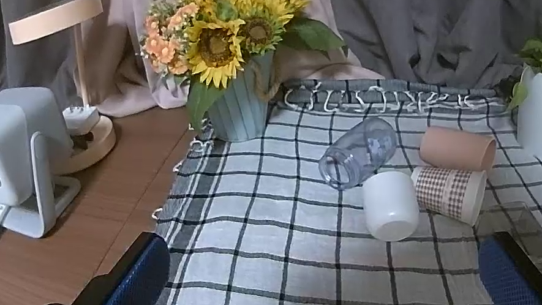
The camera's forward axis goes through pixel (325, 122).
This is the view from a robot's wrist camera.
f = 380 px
Q1. The camera defines the axes x forward, y left, z up. What's the position of the lamp relative to it in centimetres?
A1. (44.0, 39.5, 15.8)

Q2. Find the white projector in the camera frame (x forward, y left, z up) and report its coordinates in centimetres.
A2. (34.2, 39.8, -3.3)

Q3. quick one: x, y, z of the sunflower vase from the camera in centimetres? axes x forward, y left, z up.
A3. (59.8, 13.5, 3.6)

